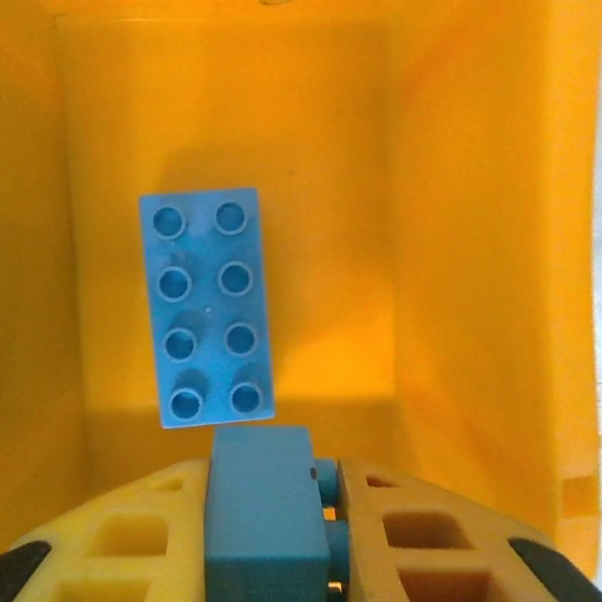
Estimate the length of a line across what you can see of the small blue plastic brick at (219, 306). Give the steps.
Actual span: about 2.9 cm
Opposite edges: (150, 312), (265, 303)
Span in pixels = sqrt((265 - 150)^2 + (312 - 303)^2) = 115 px
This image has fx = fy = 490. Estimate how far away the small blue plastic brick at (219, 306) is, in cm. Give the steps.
Distance from the camera = focal length * actual span / span in pixels = 490 * 2.9 / 115 = 12.4 cm
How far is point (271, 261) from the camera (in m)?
0.150
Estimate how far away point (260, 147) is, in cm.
14.6
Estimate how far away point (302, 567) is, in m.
0.069
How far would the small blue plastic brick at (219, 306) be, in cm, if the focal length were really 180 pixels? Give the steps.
Distance from the camera = focal length * actual span / span in pixels = 180 * 2.9 / 115 = 4.5 cm
